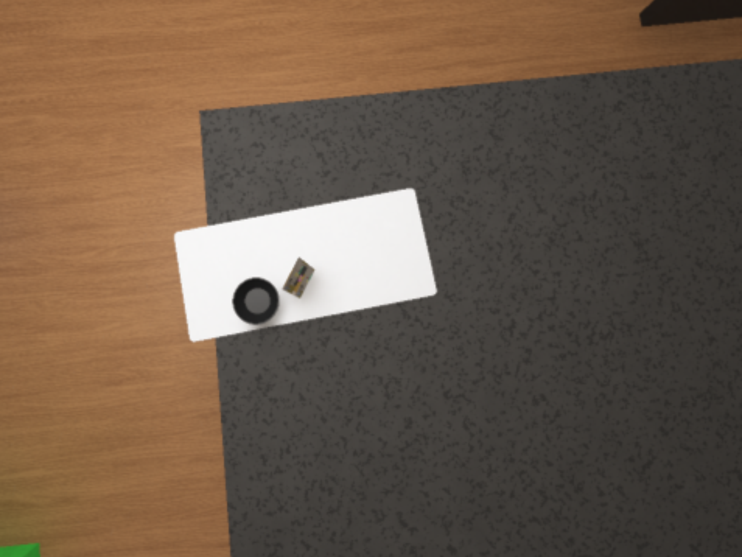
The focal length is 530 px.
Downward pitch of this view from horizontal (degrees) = 84 degrees
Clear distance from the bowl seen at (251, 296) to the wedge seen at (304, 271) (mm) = 15 mm
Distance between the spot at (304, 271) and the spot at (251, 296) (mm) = 134 mm
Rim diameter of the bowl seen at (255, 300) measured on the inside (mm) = 89 mm
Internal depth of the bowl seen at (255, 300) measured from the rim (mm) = 30 mm
